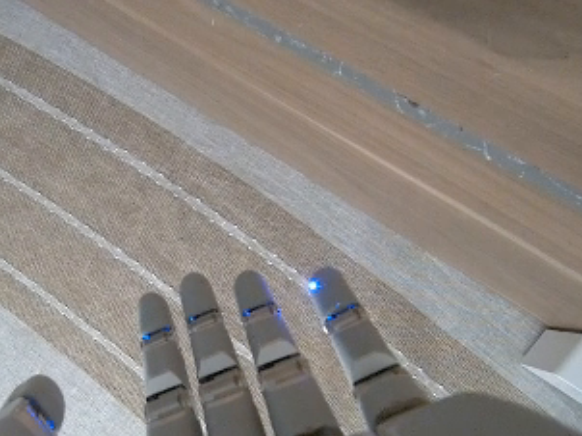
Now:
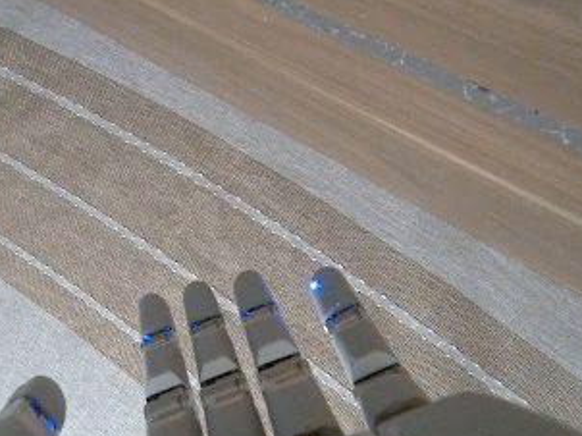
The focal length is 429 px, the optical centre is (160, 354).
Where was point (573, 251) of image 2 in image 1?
[504, 263]
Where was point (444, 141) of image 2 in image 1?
[384, 152]
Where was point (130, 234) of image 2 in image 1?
[89, 231]
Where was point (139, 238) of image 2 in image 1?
[99, 235]
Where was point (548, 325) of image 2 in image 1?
[485, 332]
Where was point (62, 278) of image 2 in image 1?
[21, 274]
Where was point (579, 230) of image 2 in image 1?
[507, 243]
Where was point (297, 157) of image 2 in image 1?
[255, 161]
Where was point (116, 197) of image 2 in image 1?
[76, 194]
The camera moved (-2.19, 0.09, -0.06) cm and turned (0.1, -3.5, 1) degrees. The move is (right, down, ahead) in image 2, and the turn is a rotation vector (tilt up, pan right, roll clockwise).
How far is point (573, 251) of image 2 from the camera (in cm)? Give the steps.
Same point in image 1: (504, 263)
Lens distortion: small, but non-square pixels can throw off triangulation
Estimated depth ≈ 36.3 cm
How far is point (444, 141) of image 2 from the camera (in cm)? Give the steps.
Same point in image 1: (384, 152)
Lens distortion: small, but non-square pixels can throw off triangulation
Estimated depth ≈ 32.3 cm
